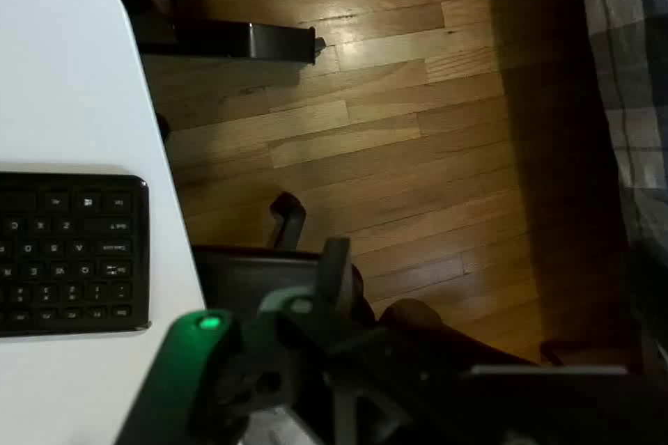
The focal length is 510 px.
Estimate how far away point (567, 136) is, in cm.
143.6
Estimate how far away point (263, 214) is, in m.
1.229
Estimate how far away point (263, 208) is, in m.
1.228
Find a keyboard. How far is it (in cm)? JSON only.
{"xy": [42, 232], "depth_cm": 42.8}
